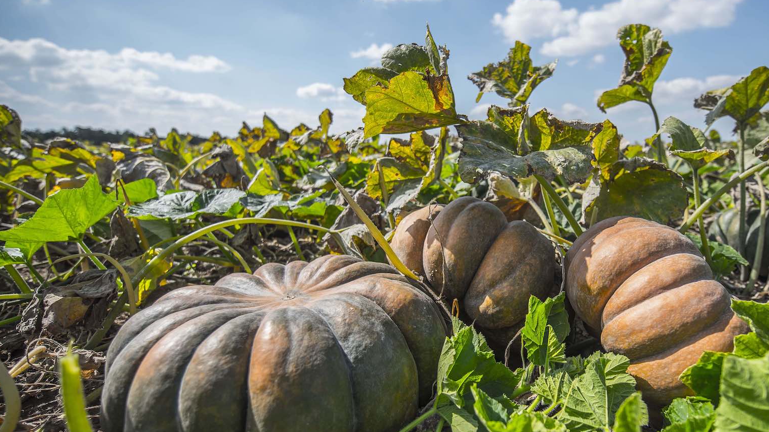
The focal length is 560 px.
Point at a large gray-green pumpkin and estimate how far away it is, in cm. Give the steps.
Location: (273, 369)
Opposite edges: (104, 406), (442, 333)
Size in the image = sqrt((442 - 104)**2 + (406 - 333)**2) = 346 px
Physical size ~ 38.3 cm
Distance = focal length * physical size / size in the image = 560 * 38.3 / 346 = 62.0 cm
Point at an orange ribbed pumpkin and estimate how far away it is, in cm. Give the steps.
Location: (650, 300)
Opposite edges: (589, 227), (696, 360)
Size in the image = sqrt((696 - 589)**2 + (360 - 227)**2) = 171 px
Physical size ~ 22.5 cm
Distance = focal length * physical size / size in the image = 560 * 22.5 / 171 = 73.7 cm
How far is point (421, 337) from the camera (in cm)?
71.9
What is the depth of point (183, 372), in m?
0.601
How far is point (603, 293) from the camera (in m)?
0.787
